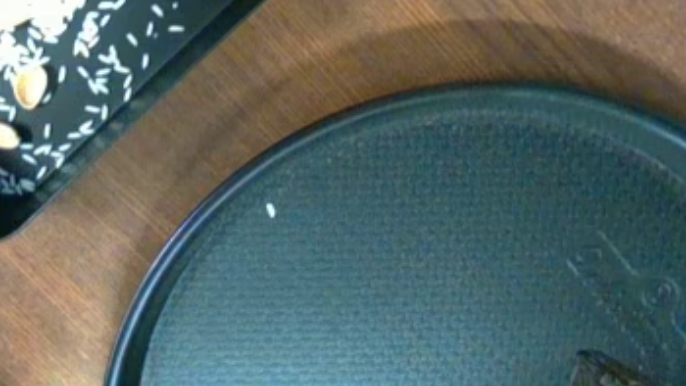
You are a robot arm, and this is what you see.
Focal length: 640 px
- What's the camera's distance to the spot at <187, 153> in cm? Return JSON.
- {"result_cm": 29.7}
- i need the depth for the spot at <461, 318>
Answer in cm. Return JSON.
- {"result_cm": 33.6}
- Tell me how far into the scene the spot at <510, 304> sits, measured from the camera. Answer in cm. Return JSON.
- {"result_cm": 33.8}
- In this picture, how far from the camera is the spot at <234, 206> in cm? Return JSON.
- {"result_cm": 29.8}
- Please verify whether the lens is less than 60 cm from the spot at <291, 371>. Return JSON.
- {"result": true}
